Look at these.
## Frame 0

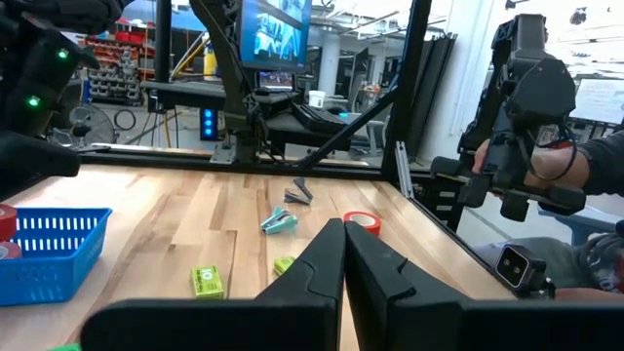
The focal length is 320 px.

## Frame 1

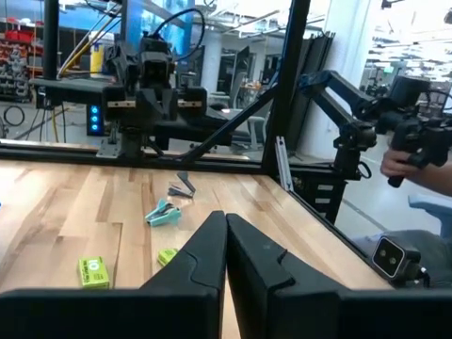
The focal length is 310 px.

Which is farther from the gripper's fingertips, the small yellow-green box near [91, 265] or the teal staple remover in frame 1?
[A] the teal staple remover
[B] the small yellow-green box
[A] the teal staple remover
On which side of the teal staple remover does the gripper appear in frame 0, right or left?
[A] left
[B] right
[B] right
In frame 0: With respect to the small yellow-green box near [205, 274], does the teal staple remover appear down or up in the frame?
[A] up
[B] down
[A] up
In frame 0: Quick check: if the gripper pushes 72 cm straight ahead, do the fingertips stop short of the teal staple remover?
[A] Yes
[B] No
[B] No
